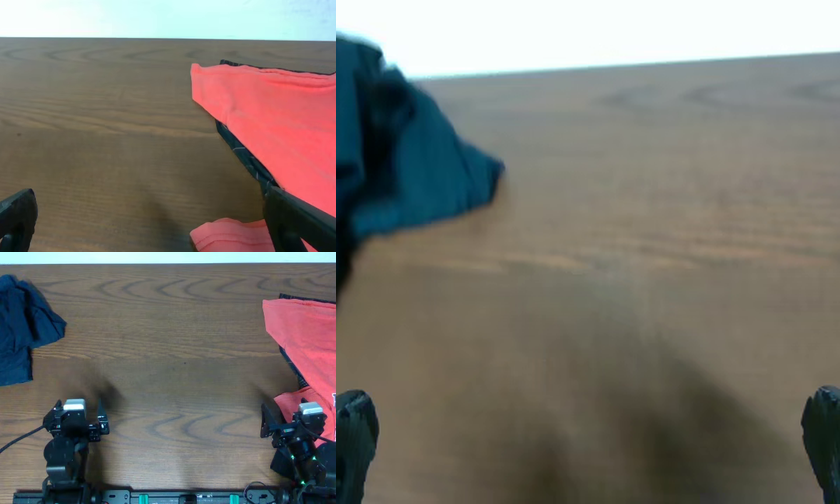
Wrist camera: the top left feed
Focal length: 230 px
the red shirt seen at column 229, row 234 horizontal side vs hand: right
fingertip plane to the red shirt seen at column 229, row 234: 76 mm
